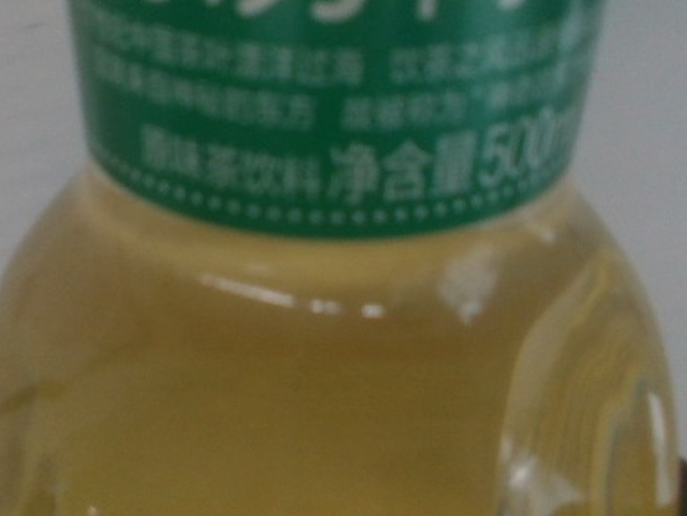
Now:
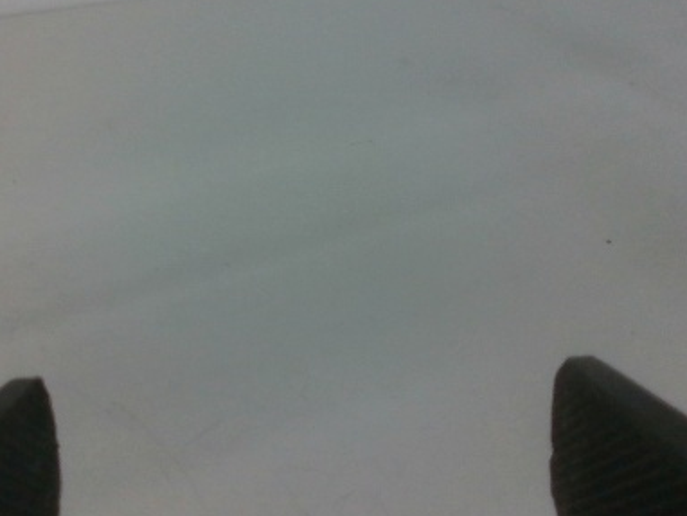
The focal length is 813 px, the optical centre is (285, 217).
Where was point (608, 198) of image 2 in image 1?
out of view
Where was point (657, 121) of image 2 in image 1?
out of view
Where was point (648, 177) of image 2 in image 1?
out of view
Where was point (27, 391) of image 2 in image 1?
on the gripper
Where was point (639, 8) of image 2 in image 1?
out of view
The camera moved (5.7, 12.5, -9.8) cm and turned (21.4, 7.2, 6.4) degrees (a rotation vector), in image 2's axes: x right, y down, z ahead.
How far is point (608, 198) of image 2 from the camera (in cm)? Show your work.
In image 1: out of view, so can't triangulate
Depth by eye ≈ 50.9 cm
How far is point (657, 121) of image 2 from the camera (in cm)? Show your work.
In image 1: out of view, so can't triangulate
Depth by eye ≈ 57.7 cm
